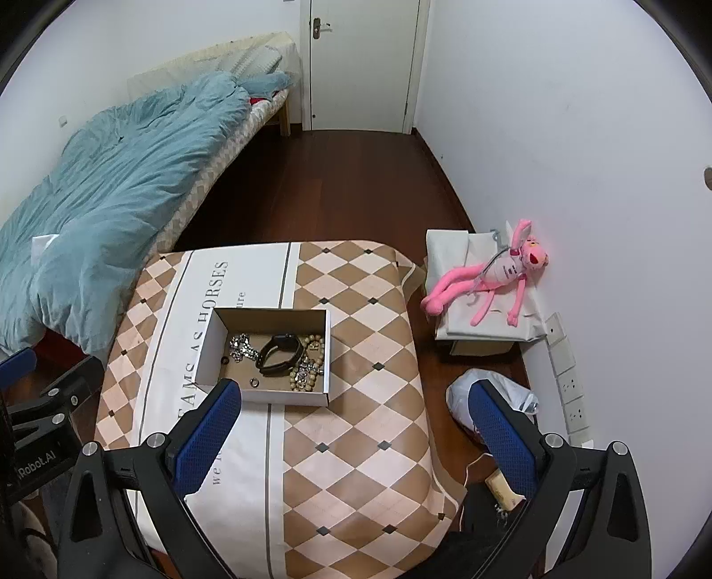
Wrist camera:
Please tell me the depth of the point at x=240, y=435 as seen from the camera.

12.9 in

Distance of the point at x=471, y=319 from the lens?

29.3 in

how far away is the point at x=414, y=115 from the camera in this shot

73.5 in

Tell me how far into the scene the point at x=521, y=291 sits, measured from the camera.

28.3 in

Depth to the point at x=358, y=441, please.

13.2 in

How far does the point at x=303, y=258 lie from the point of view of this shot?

20.4 in

